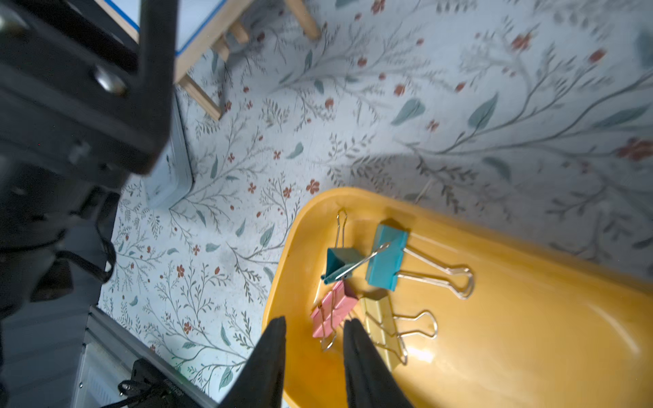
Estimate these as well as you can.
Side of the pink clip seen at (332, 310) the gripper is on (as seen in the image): left
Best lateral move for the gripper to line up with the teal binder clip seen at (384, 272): right.
